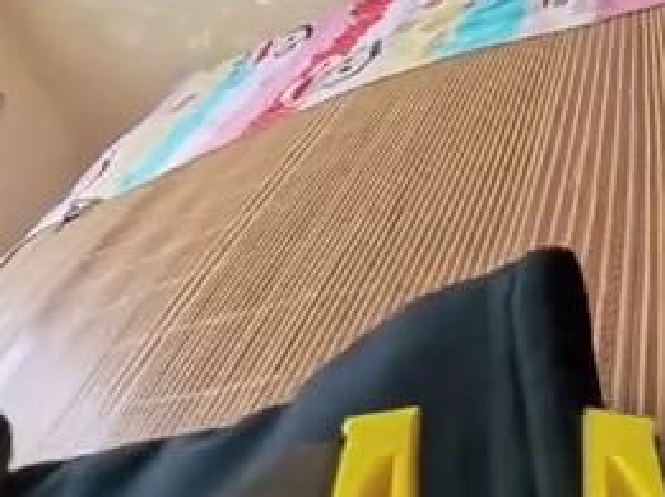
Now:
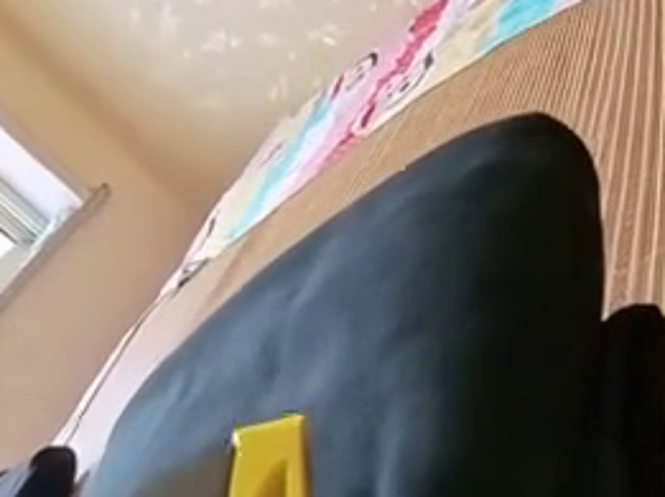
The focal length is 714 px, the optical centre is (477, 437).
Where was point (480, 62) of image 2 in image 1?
[434, 66]
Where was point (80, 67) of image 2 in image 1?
out of view
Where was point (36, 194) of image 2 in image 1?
out of view
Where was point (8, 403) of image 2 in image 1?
out of view
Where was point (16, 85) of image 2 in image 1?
out of view
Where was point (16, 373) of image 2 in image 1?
out of view
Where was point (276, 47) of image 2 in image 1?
out of view
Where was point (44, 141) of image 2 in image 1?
out of view
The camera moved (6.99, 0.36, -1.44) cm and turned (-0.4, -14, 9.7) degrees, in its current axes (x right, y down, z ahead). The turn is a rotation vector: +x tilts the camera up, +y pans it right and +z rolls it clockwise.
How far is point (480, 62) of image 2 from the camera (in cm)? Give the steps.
Match in image 1: (434, 66)
Lens distortion: too large to triangulate
Depth ≈ 84.7 cm
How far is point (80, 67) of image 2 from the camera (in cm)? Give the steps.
Match in image 1: out of view, so can't triangulate
Depth ≈ 174.8 cm
